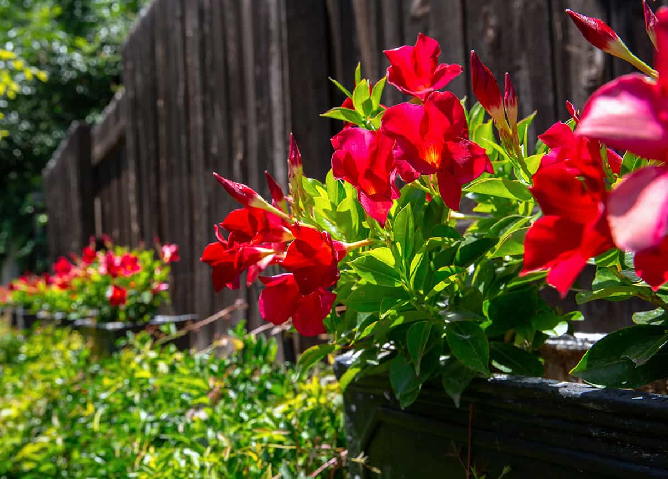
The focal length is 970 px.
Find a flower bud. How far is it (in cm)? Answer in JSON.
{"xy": [487, 91], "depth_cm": 80.7}
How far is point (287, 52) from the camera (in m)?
1.831
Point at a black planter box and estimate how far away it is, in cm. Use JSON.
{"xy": [121, 329], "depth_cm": 279.0}
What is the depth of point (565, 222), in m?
0.620
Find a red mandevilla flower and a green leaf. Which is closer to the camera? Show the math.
Red mandevilla flower: at (566, 224), depth ≈ 61.9 cm
Green leaf: at (500, 188), depth ≈ 86.2 cm
Comparison: 61.9 < 86.2
Closer to the camera: red mandevilla flower
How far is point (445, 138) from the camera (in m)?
0.791
